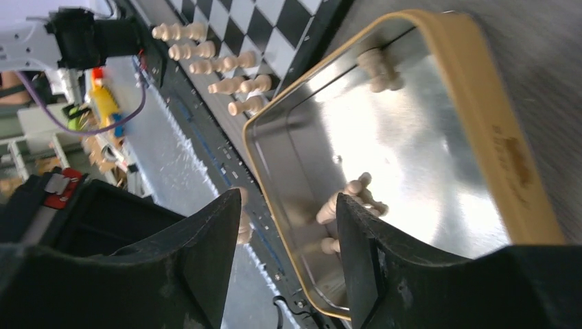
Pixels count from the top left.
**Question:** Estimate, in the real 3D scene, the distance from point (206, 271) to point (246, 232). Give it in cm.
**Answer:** 13 centimetres

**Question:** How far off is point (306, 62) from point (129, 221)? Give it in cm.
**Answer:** 17 centimetres

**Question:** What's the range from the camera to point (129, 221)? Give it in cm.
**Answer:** 17 centimetres

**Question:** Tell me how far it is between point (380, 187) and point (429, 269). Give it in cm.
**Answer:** 20 centimetres

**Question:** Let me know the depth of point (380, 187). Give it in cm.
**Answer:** 24 centimetres

